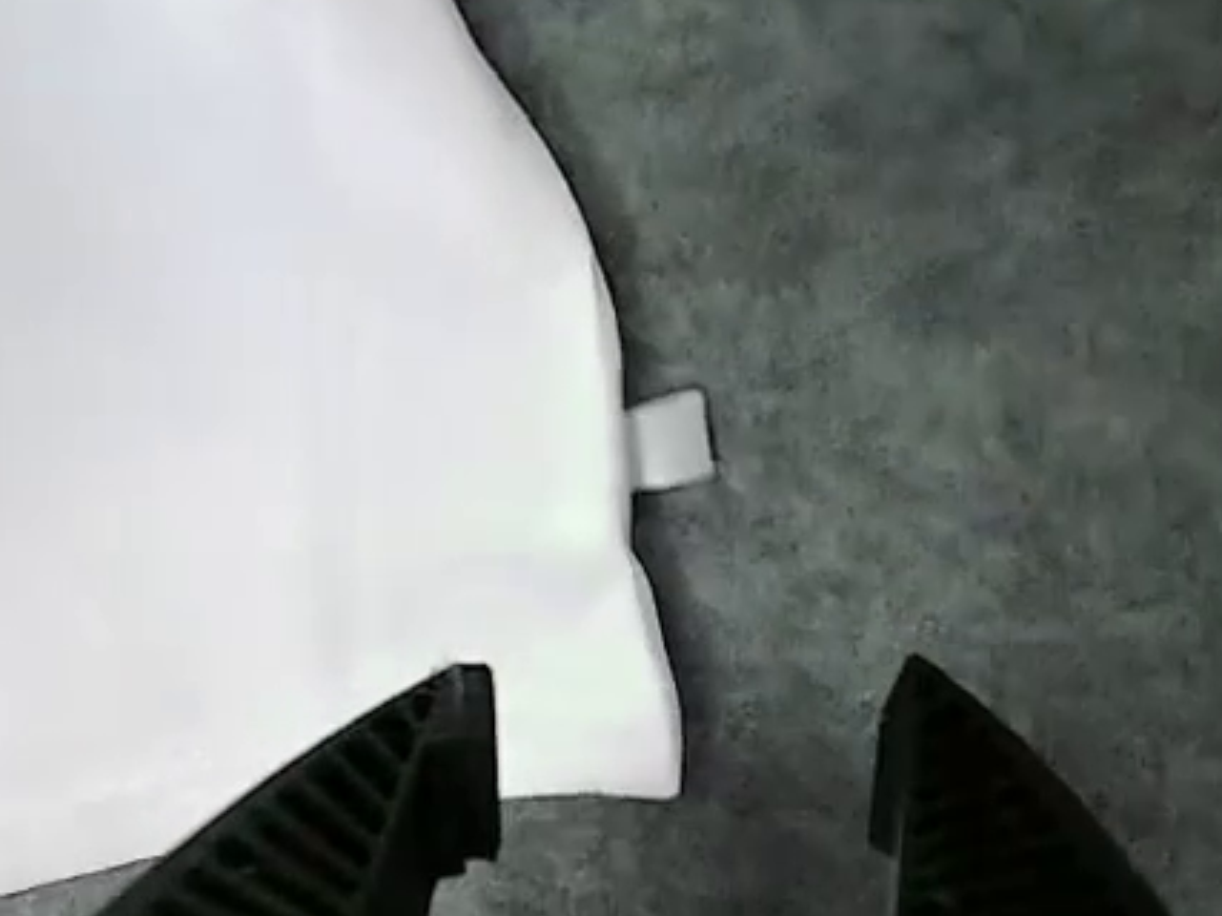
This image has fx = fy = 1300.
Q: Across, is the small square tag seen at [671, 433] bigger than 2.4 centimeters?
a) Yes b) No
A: b
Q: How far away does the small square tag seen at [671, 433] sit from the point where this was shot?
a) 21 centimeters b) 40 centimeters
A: a
